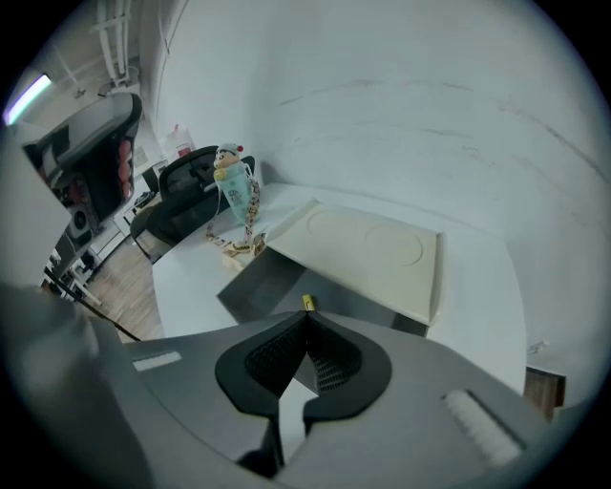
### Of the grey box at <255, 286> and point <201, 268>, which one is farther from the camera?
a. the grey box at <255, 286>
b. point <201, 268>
b

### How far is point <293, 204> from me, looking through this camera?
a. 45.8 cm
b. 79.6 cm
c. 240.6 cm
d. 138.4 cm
a

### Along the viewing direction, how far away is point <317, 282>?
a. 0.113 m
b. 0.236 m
b

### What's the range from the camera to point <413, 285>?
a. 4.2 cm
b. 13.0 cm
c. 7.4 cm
b

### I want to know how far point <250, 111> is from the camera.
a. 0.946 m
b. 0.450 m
b

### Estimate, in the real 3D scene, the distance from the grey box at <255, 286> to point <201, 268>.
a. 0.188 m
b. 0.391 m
a

